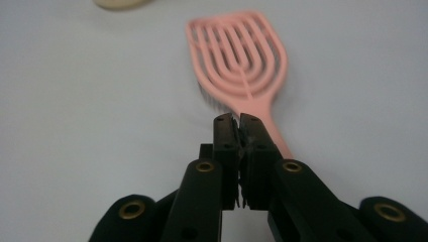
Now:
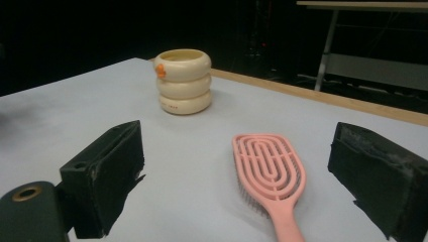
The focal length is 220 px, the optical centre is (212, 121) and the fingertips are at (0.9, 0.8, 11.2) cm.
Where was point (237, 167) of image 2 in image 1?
[194, 64]
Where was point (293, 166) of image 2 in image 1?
[270, 50]
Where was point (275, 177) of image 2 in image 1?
[245, 68]
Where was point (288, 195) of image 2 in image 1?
[263, 87]
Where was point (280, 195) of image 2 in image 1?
[252, 89]
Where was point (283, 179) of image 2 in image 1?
[256, 69]
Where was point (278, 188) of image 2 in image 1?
[249, 81]
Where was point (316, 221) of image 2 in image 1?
[299, 115]
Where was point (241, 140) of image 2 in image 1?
[198, 27]
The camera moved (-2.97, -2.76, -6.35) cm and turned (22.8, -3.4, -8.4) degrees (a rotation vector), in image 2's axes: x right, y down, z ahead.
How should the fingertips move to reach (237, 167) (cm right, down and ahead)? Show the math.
Same point in image 1: (194, 64)
Lens distortion: small
With the camera's turn undone = (194, 64) rotated by (-22.8, 3.4, 8.4) degrees = (209, 152)
Disparity in x = 209 - 237 = -28 px
Pixels from centre = 209 - 212 = -3 px
Depth = (focal length × move right - pixels from centre × move ahead) / disparity = (220 × (-2.97) - (-3) × (-6.35)) / (-28) = (-653.4 - 19.05) / (-28) = -672.45 / (-28) = 24.0 cm
Right of the camera = (x - centre x) × depth / focal length = (237 - 212) × 24.0 / 220 = 2.7 cm
Down from the camera = (y - centre y) × depth / focal length = (167 - 121) × 24.0 / 220 = 5.0 cm
Offset = (right, down, depth) - fingertips = (2.7, 5.0, 24.0) - (0.9, 0.8, 11.2) = (1.8, 4.2, 12.8) cm
If I closed now, would that point be between the fingertips? no
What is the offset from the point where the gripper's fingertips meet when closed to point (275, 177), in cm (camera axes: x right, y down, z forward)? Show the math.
Same point in image 1: (245, 68)
Lens distortion: small
With the camera's turn undone = (245, 68) rotated by (-22.8, 3.4, 8.4) degrees = (259, 163)
Disparity in x = 259 - 275 = -16 px
Pixels from centre = 259 - 212 = 47 px
Depth = (focal length × move right - pixels from centre × move ahead) / disparity = (220 × (-2.97) - 47 × (-6.35)) / (-16) = (-653.4 - (-298.45)) / (-16) = -354.95 / (-16) = 22.2 cm
Right of the camera = (x - centre x) × depth / focal length = (275 - 212) × 22.2 / 220 = 6.4 cm
Down from the camera = (y - centre y) × depth / focal length = (177 - 121) × 22.2 / 220 = 5.7 cm
Offset = (right, down, depth) - fingertips = (6.4, 5.7, 22.2) - (0.9, 0.8, 11.2) = (5.5, 4.9, 11.0) cm
If I closed now, would that point be between the fingertips? no
